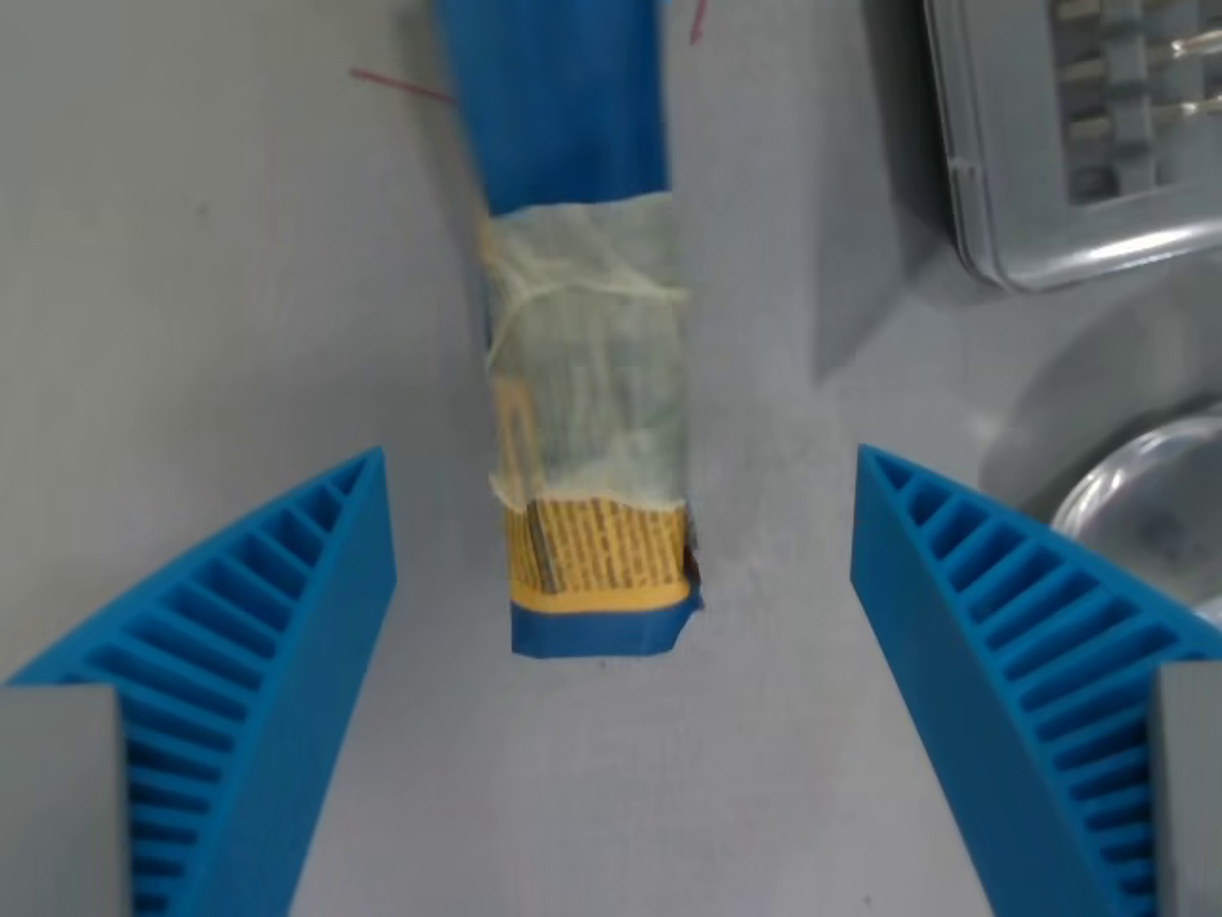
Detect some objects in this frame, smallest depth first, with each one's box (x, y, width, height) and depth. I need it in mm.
1. blue packaging strip: [437, 0, 231, 216], 184 mm
2. blue packaging strip: [512, 586, 191, 73], 219 mm
3. round metal bowl: [1052, 405, 170, 220], 220 mm

